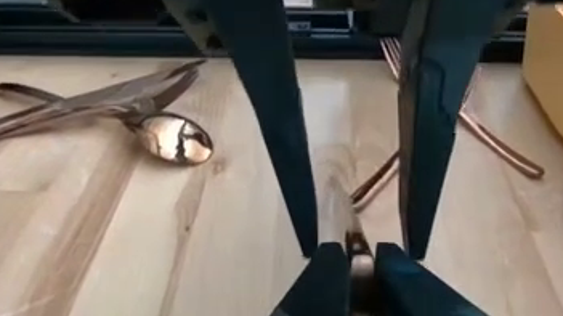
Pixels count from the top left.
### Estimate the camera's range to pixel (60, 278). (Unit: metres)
I'd say 0.262 metres.

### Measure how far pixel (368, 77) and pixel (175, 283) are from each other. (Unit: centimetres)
About 24.0 centimetres.

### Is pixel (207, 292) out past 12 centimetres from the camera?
Yes.

